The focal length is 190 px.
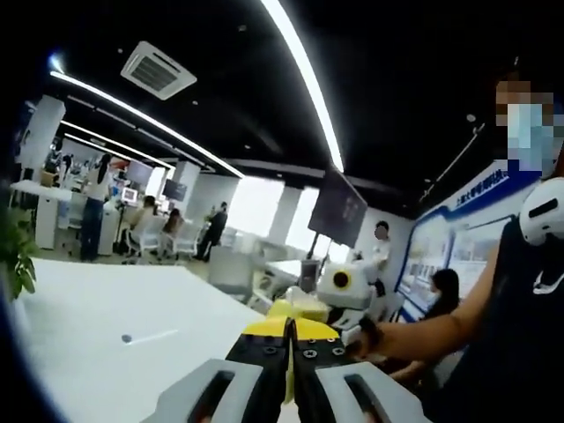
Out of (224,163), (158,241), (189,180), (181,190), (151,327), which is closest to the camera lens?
(151,327)

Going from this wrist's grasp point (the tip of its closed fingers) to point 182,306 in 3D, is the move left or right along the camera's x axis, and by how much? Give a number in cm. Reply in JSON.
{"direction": "left", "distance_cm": 48.4}

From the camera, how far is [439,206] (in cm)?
241.7

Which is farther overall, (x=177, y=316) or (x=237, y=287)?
(x=237, y=287)

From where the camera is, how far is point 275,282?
7.373ft

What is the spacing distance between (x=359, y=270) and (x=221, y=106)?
119.10 inches

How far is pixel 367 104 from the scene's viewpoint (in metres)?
1.60

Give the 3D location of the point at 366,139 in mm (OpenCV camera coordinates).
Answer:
(1061, -1259, 2282)

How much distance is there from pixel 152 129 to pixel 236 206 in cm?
332.0

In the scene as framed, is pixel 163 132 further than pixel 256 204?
No

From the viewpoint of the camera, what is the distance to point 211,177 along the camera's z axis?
18.501ft

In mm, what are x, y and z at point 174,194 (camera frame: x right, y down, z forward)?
(-2190, -638, 2950)

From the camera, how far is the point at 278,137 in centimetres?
302.3

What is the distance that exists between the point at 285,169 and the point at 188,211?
3717mm

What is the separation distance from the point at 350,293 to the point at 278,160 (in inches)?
164.04

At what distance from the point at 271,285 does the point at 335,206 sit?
5.284ft

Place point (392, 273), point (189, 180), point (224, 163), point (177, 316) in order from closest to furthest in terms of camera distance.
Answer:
point (177, 316), point (392, 273), point (224, 163), point (189, 180)

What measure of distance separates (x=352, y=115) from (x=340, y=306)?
2.32 meters

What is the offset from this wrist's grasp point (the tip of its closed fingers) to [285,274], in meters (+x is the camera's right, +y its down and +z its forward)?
(-0.061, 0.497, 2.050)

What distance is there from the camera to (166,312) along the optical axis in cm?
58.0

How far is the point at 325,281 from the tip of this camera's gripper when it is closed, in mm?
148

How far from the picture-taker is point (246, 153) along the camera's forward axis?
410.3cm

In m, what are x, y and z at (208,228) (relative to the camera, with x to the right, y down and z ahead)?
(-1.684, 0.005, 3.536)

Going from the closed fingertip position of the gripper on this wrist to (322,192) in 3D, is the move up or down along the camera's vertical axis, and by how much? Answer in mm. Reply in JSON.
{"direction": "up", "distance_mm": 220}

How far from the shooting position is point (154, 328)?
449 millimetres

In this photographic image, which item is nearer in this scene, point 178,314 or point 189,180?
point 178,314

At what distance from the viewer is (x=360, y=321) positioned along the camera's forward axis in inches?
8.96
